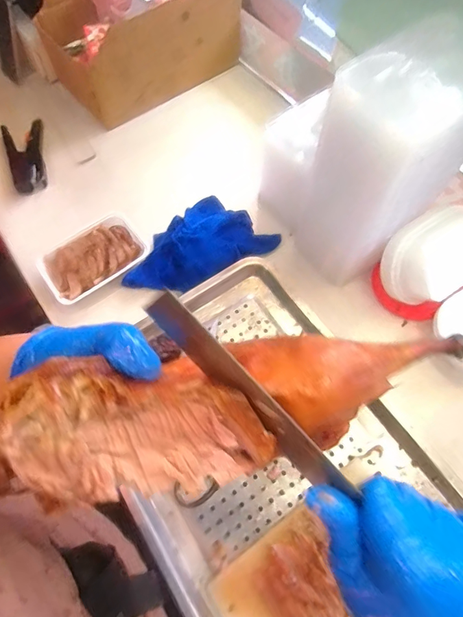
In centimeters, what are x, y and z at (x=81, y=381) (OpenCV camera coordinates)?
(-8.3, 4.0, 22.4)

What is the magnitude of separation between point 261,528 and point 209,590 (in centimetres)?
8.6

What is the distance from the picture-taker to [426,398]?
595 mm

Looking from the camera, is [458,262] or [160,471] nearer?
[160,471]

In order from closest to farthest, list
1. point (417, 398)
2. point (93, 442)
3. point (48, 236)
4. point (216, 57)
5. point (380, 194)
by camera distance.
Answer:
point (93, 442) → point (380, 194) → point (417, 398) → point (48, 236) → point (216, 57)

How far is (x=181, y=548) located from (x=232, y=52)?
2.867ft

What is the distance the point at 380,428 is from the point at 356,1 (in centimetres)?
59.0

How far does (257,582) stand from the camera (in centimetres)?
46.9

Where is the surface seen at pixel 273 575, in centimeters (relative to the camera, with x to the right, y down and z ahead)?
(4.3, 28.8, 46.9)

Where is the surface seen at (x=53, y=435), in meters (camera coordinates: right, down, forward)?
(-0.092, 0.066, 0.211)

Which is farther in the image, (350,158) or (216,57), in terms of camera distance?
(216,57)

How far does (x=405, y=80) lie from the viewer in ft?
1.34

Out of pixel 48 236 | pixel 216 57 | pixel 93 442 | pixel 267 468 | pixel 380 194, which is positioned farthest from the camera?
pixel 216 57

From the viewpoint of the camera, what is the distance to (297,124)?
2.044 ft

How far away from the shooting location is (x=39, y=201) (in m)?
0.74

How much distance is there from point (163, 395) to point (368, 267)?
1.648 feet

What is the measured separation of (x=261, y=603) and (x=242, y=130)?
2.511ft

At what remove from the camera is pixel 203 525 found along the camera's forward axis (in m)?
0.51

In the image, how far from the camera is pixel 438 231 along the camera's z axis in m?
0.59

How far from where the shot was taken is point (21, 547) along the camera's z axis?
0.25 m

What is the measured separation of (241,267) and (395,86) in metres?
0.30

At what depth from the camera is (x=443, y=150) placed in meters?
0.43

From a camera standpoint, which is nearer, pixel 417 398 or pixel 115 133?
pixel 417 398
